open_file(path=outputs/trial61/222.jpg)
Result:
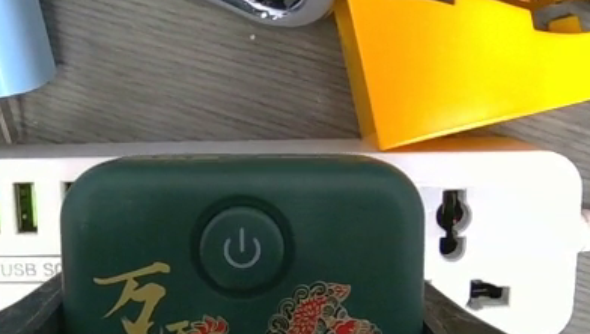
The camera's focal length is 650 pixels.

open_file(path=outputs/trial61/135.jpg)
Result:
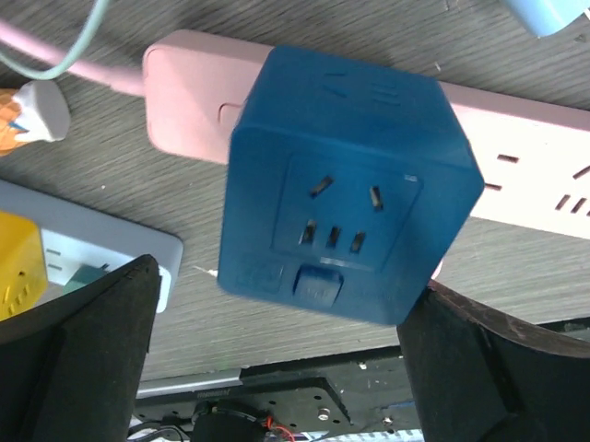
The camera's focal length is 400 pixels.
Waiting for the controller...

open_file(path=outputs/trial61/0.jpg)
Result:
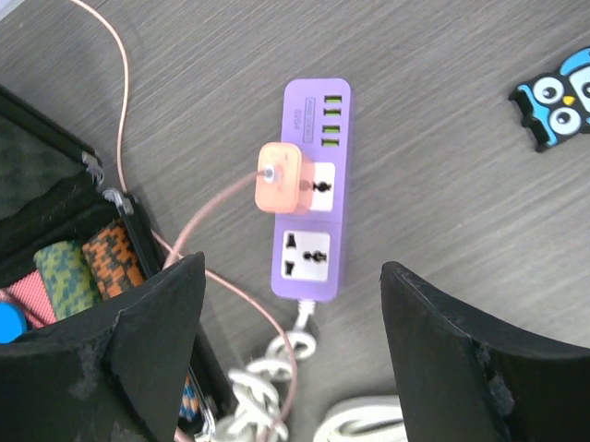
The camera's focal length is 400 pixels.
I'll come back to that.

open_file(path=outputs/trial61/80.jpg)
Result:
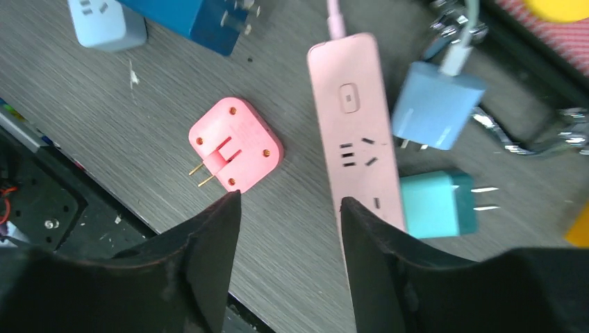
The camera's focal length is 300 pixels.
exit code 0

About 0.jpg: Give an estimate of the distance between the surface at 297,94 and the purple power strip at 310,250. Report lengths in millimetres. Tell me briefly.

approx 113 mm

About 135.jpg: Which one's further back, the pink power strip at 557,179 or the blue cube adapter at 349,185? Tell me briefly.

The pink power strip, I'd say.

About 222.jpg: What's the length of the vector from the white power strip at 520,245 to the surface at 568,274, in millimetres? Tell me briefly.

14 mm

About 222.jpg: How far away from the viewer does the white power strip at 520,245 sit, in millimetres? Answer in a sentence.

The camera is 155 mm from the white power strip at 520,245.

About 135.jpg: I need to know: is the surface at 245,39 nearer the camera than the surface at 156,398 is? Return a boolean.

true

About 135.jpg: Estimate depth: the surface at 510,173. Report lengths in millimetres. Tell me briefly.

About 151 mm.

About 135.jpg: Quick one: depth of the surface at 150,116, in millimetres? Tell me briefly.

Approximately 153 mm.

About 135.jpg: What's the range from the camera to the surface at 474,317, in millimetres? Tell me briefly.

Somewhere near 92 mm.

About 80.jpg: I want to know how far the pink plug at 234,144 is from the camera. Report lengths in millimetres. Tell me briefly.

Depth: 225 mm.

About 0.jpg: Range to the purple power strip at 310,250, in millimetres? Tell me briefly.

282 mm from the camera.

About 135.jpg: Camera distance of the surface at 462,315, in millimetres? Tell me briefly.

Roughly 93 mm from the viewpoint.

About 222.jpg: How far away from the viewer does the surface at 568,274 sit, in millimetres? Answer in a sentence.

The camera is 157 mm from the surface at 568,274.

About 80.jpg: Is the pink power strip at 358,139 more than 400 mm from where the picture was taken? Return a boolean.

false

